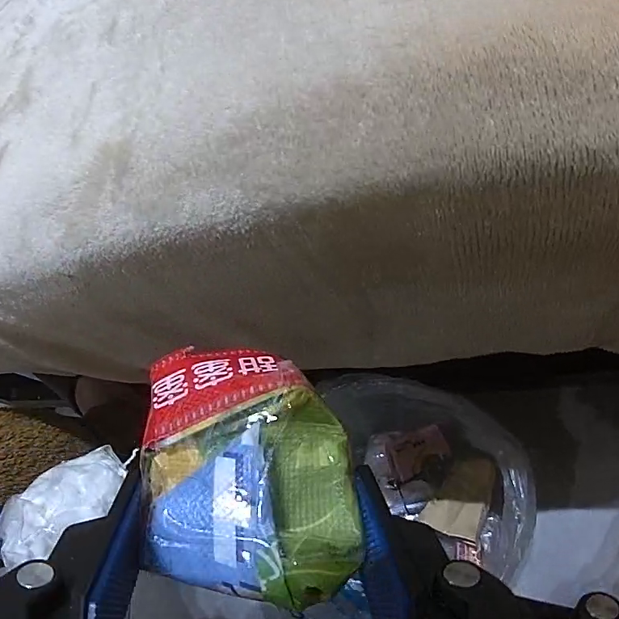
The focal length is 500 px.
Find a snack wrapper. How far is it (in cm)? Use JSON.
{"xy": [252, 507], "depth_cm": 9.6}
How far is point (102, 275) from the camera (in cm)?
19.1
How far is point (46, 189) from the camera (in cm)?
18.3
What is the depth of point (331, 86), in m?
0.121
